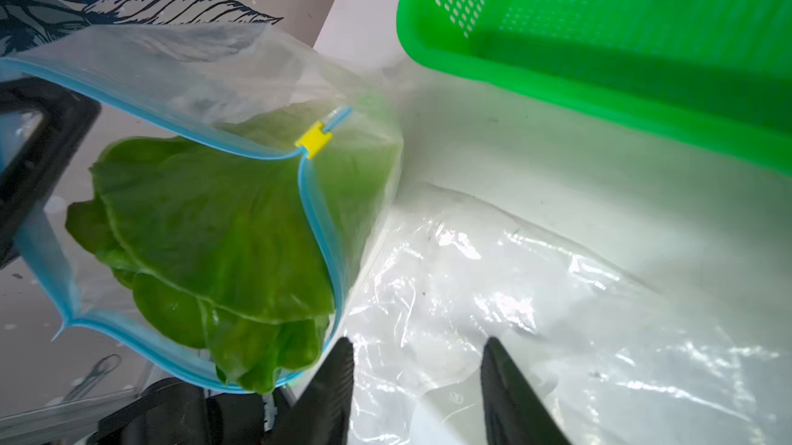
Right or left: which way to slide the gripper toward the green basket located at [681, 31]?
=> right
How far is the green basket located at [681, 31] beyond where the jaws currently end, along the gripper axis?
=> about 20.2 cm
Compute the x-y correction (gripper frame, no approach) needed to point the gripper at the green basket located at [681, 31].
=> right 20.8 cm, then up 7.6 cm
